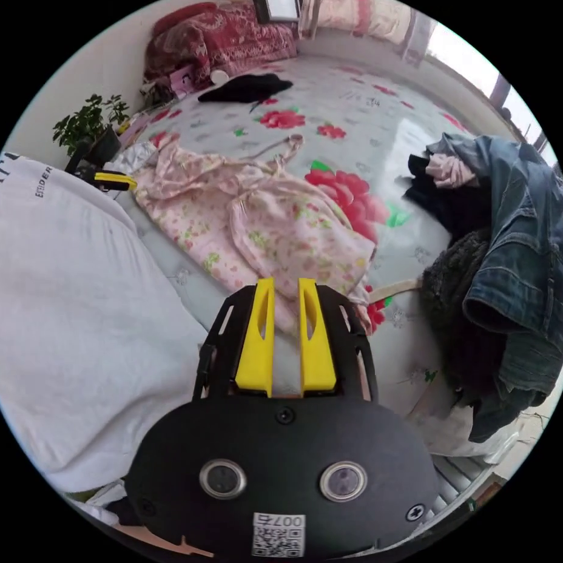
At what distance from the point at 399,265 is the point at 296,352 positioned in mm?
240

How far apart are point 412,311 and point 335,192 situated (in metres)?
0.272

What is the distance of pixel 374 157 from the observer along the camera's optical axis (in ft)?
1.080

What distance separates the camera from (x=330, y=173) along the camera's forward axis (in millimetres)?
321

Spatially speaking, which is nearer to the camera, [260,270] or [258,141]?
[260,270]

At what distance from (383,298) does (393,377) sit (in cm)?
14.4

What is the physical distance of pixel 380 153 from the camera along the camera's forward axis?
1.088ft

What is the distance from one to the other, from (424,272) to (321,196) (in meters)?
0.233

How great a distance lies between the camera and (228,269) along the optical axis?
278mm

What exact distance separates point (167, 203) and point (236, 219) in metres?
0.213

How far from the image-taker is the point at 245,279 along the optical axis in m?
0.272

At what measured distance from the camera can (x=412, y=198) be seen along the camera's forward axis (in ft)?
0.965

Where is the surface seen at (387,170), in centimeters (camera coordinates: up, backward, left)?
(27.2, -31.8, -25.9)

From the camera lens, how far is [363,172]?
0.319m

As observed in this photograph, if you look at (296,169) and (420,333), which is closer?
(420,333)

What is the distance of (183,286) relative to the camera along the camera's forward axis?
0.297m

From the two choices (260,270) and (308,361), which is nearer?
(308,361)

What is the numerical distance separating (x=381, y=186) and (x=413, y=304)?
25.7cm

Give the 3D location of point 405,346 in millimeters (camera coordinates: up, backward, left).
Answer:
(-113, -242, -220)

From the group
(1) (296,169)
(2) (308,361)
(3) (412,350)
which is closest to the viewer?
(2) (308,361)

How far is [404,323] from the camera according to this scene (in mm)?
251

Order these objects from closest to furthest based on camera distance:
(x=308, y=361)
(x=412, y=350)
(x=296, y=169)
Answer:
1. (x=308, y=361)
2. (x=412, y=350)
3. (x=296, y=169)

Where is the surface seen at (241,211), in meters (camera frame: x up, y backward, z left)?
(0.131, -0.299, 0.074)
